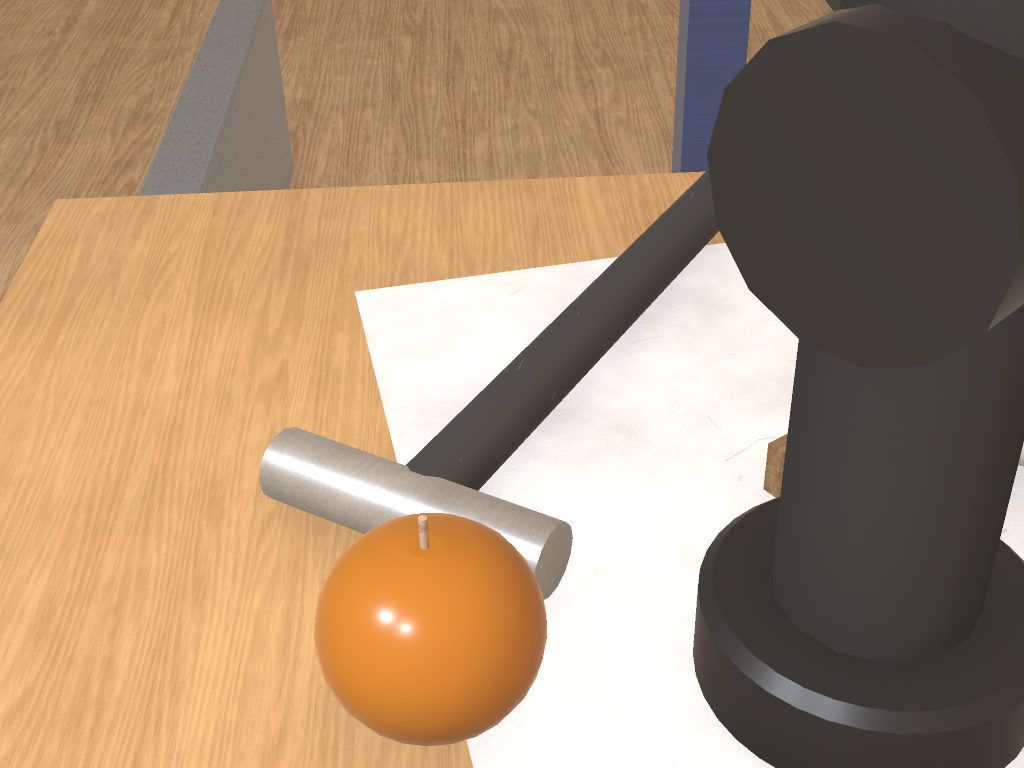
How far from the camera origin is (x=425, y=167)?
2.21 metres

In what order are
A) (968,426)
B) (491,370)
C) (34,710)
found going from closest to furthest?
(968,426) < (34,710) < (491,370)

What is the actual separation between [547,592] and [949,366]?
17.0 cm

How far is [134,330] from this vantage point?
575 mm

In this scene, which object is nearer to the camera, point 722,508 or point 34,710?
point 34,710

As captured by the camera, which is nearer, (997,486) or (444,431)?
(997,486)

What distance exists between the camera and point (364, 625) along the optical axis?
351 mm

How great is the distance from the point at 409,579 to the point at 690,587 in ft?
0.39

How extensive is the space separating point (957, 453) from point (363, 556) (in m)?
0.16

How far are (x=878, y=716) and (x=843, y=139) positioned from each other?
0.16m

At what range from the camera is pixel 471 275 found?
60.8cm

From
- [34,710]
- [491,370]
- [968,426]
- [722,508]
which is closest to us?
[968,426]

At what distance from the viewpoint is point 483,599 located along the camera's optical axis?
0.35m

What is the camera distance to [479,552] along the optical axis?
1.189 ft

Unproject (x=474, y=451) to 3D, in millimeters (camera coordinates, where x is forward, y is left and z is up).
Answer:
(461, 13, -24)

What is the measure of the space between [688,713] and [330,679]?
107 mm

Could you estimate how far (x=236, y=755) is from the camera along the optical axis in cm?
38.1

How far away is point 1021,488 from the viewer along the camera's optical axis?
0.47 metres

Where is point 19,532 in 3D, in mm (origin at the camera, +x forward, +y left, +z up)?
(465, 174, -52)

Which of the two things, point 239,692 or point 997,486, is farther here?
point 239,692

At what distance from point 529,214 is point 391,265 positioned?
3.21 inches

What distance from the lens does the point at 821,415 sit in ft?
1.08

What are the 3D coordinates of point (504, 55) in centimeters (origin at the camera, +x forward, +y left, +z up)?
(263.7, 1.5, 65.7)
